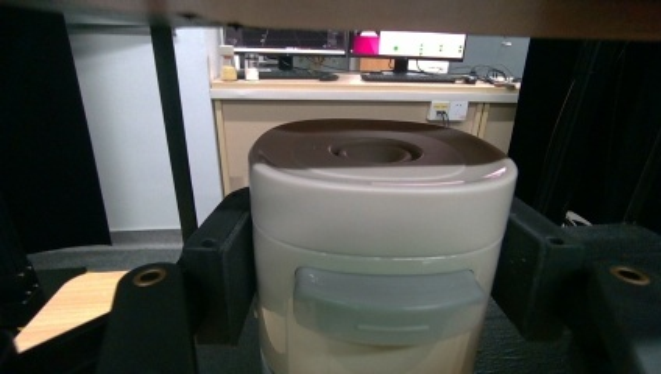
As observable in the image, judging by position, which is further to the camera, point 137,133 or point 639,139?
point 137,133

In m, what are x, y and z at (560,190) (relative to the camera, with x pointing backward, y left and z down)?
(-1.357, -0.928, 0.014)

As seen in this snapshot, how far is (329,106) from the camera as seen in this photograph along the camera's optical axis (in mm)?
1500

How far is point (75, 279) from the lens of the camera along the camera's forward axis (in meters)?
0.472

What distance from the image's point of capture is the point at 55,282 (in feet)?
4.352

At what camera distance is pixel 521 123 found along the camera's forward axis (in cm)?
138.0

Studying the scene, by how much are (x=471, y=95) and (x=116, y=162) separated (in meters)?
1.569

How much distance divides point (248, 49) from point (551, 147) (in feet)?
4.676

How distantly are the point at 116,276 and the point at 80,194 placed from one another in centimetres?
98.3

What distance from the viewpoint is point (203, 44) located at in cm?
130.5

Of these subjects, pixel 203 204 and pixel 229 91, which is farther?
pixel 203 204

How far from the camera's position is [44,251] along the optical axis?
51.41 inches

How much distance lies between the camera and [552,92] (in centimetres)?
129.7

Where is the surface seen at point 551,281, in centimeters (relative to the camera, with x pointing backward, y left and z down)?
(-7.2, -4.7, 2.0)

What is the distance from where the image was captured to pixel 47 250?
1304mm

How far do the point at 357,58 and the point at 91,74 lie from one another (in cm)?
122.1

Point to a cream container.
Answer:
(382, 234)
